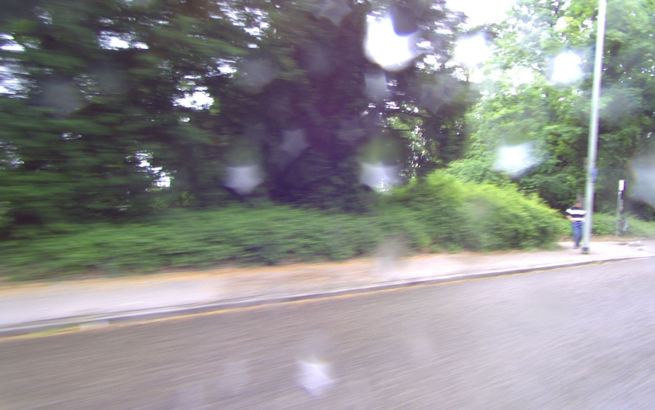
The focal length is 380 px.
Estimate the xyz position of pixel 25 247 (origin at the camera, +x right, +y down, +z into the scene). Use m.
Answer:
(-5.09, 0.69, 6.34)

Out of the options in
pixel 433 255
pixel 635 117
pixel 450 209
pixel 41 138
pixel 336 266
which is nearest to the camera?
pixel 41 138

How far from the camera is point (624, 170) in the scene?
20.7 metres

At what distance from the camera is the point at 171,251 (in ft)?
24.6

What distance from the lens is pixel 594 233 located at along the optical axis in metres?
17.9

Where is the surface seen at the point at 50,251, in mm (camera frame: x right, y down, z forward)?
(-4744, 760, 6455)

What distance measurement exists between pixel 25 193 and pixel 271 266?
4373 millimetres

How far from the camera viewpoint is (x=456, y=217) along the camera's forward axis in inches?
450

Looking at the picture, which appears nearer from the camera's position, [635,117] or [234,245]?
[234,245]

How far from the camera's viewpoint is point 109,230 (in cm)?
690

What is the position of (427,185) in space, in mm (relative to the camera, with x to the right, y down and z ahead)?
(3446, -646, 13189)

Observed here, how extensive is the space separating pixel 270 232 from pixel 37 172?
4.23 meters

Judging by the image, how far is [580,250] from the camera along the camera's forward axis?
1198 centimetres

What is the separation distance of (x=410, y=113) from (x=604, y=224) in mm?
13517

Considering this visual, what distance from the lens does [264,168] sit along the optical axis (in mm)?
10723

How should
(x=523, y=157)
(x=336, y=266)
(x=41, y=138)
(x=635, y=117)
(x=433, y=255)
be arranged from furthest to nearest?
1. (x=523, y=157)
2. (x=635, y=117)
3. (x=433, y=255)
4. (x=336, y=266)
5. (x=41, y=138)

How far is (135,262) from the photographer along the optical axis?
6924 mm

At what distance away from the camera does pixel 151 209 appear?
27.1 feet

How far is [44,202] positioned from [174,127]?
8.12 ft

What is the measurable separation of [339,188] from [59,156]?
245 inches

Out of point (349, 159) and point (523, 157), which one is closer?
point (349, 159)

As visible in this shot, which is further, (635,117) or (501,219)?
(635,117)

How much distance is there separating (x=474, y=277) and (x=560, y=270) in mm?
2471
